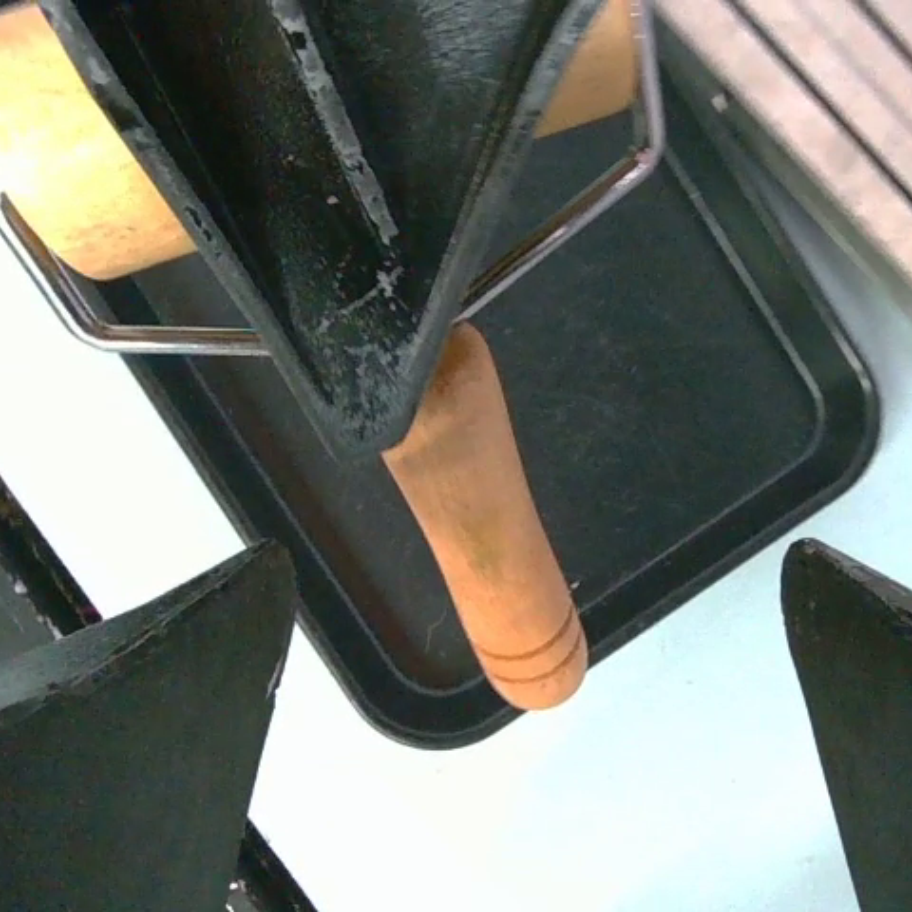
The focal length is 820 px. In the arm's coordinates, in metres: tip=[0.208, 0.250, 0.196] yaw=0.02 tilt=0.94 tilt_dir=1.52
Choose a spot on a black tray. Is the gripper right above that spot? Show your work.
Black tray: pixel (677, 352)
Where the gripper would land: (530, 552)
Error right in the image ≈ 0.075 m
Error up in the image ≈ 0.073 m
Image right, in the arm's axes = (cos(yaw), sin(yaw)) = (cos(0.02), sin(0.02)) = (1.000, 0.020)
Image up, in the arm's axes = (-sin(yaw), cos(yaw)) = (-0.020, 1.000)
Move = error right × image right + error up × image up = 0.075 × (1.000, 0.020) + 0.073 × (-0.020, 1.000) = (0.074, 0.074) m
Target = tip + move = (0.208, 0.250) + (0.074, 0.074) = (0.282, 0.324) m
Distance to move = √(0.074² + 0.074²) = 0.105 m
Lined up (within 0.02 m)? 0.105 ≥ 0.02, so no
